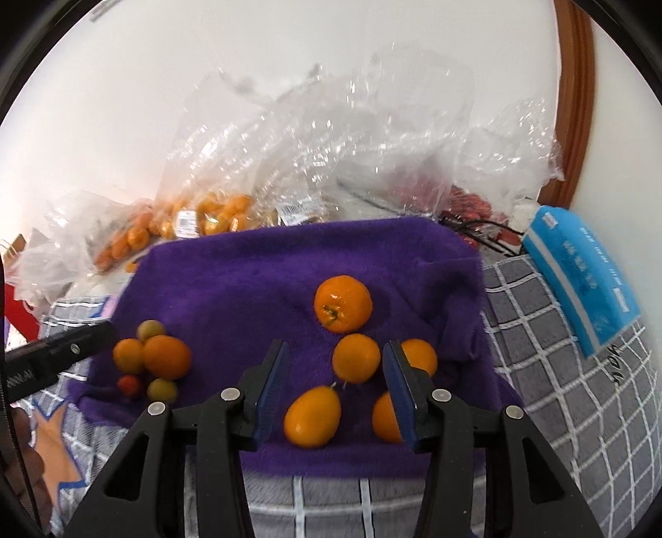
How much is the distance from the stemmed mandarin at [342, 304] to the spot at [462, 350]? No need to be exact.
0.09 m.

How much extra distance from the camera does the stemmed mandarin at [342, 304] have compared with the spot at [462, 350]? No need to be exact.
0.03 m.

what is distance of the spot at [310, 459] to the camera
No need to be exact.
0.11 m.

Is the spot at [284, 444] out past 0.08 m from the camera? (yes/no)
Yes.

Now determine: the spot at [146, 279] or the spot at [262, 154], which is farther from the camera?
The spot at [262, 154].

does the spot at [187, 205] exceed 0.64 m in distance from the camera
(yes/no)
No.

please estimate depth for the spot at [248, 439]
No need to be exact.
0.06 m.

